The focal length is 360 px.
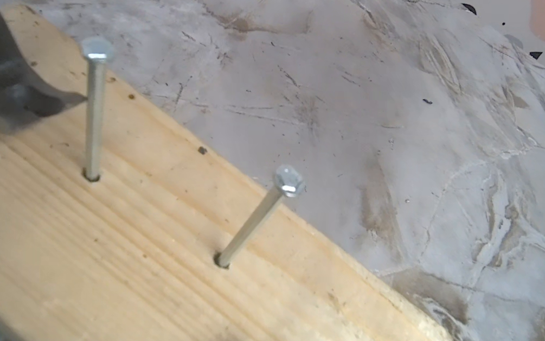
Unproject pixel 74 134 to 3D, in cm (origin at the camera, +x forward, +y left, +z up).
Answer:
(11.6, 6.4, 1.1)

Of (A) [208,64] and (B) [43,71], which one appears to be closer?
(B) [43,71]

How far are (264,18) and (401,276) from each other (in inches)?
7.08

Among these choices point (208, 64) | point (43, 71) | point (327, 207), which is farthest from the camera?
point (208, 64)

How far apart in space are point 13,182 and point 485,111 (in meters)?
0.322

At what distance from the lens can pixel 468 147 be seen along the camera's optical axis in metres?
0.267

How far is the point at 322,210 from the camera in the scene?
0.188 m

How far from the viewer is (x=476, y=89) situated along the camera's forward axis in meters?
0.316

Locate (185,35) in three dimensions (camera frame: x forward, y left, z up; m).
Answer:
(0.217, 0.053, 0.076)

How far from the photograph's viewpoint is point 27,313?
0.290ft

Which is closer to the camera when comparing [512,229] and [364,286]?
[364,286]

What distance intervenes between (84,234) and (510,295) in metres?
0.218

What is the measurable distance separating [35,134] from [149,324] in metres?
0.065

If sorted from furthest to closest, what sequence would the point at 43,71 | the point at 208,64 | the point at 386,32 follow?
1. the point at 386,32
2. the point at 208,64
3. the point at 43,71

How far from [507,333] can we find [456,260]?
0.039 meters

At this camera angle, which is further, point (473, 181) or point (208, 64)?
point (473, 181)

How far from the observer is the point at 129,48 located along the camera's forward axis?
0.641 ft

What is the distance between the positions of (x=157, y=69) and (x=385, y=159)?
0.143m

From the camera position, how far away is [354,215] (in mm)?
195

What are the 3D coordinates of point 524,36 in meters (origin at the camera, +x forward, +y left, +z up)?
(0.451, -0.303, 0.152)

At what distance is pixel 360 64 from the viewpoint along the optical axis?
27.1 centimetres

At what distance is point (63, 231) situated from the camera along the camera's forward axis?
0.101m

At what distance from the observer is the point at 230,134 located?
191 mm
